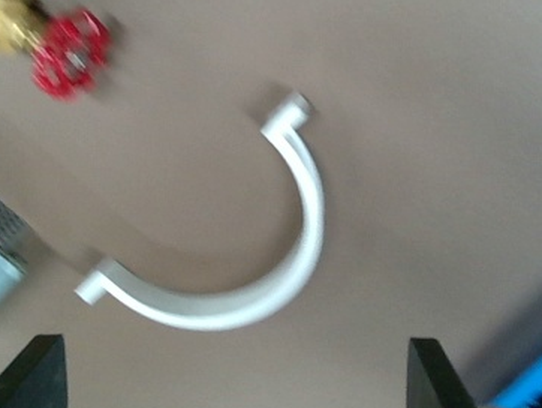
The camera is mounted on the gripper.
Operator check: the white curved clip left or right of TCP?
Left.

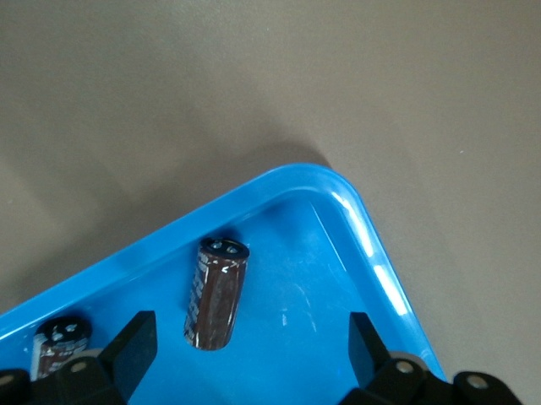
Operator check: the dark-brown cylindrical electrolytic capacitor located at [222, 257] left or right of TCP?
Left.

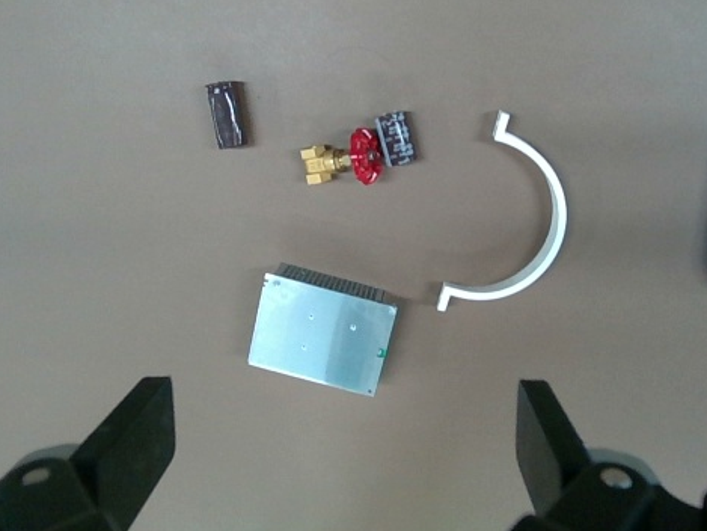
Operator check: the white curved clip left or right of TCP?
Right.

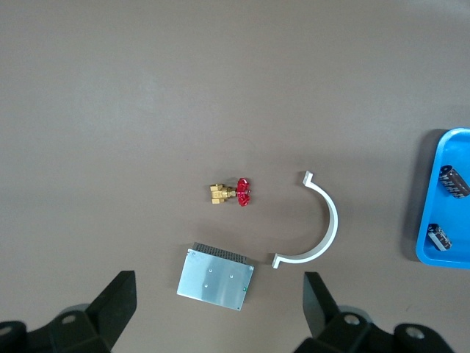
Operator check: the silver metal box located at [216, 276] left or right of TCP?
Left.

